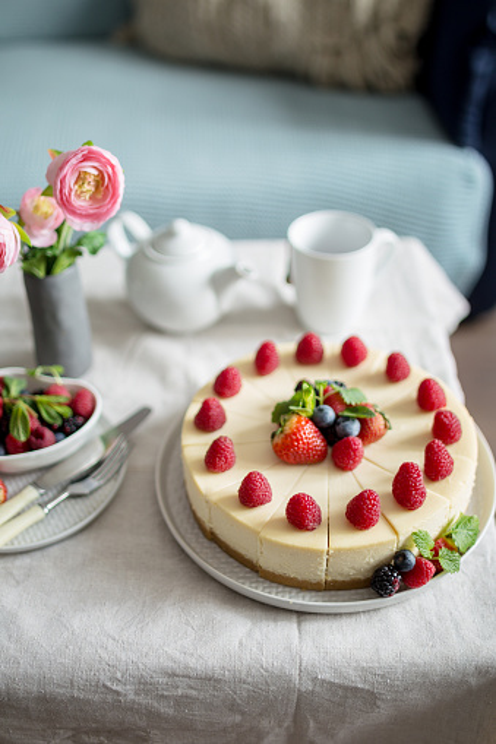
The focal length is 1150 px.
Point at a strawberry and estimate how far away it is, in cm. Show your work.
Location: (299, 442)
Endpoints: (277, 430), (325, 456)
Size in pixels = sqrt((325 - 277)^2 + (456 - 430)^2) = 55 px
Actual size ≈ 4.5 cm
Distance from the camera = focal length * actual size / size in pixels = 1150 * 4.5 / 55 = 94.1 cm
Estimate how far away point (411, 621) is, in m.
0.904
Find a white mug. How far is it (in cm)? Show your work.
Location: (335, 268)
Endpoints: (321, 332), (348, 212)
Size in pixels = sqrt((348 - 321)^2 + (332 - 212)^2) = 123 px
Actual size ≈ 12.4 cm
Distance from the camera = focal length * actual size / size in pixels = 1150 * 12.4 / 123 = 115.9 cm
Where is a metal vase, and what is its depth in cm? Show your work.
Location: (60, 320)
Endpoints: (50, 276), (72, 376)
Size in pixels = sqrt((72 - 50)^2 + (376 - 276)^2) = 102 px
Actual size ≈ 9.6 cm
Distance from the camera = focal length * actual size / size in pixels = 1150 * 9.6 / 102 = 108.2 cm
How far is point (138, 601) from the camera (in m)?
0.921
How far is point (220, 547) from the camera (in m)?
0.954
